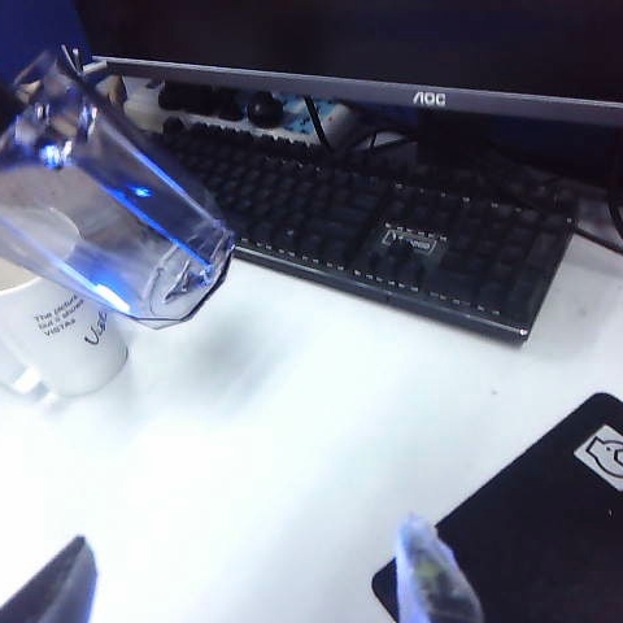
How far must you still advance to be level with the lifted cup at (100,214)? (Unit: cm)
Roughly 13.0 cm.

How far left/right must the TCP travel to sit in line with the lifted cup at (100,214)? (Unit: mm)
64 mm to the left.

